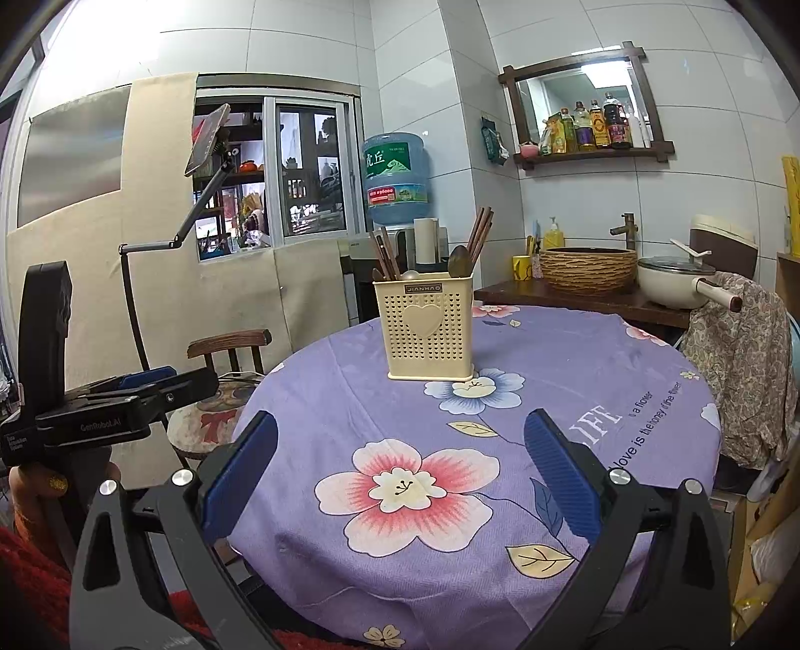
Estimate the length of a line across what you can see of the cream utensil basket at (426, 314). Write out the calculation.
Actual size ≈ 13.3 cm
Opposite edges: (381, 327), (471, 326)
Size in the image = sqrt((471 - 381)^2 + (327 - 326)^2) = 90 px
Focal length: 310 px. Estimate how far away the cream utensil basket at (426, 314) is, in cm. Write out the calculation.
Distance = focal length * actual size / size in the image = 310 * 13.3 / 90 = 45.8 cm
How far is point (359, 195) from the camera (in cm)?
137.2
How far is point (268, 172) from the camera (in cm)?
107.5
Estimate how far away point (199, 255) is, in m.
0.939
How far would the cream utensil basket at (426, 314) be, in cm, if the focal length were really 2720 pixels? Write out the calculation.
Distance = focal length * actual size / size in the image = 2720 * 13.3 / 90 = 402.0 cm
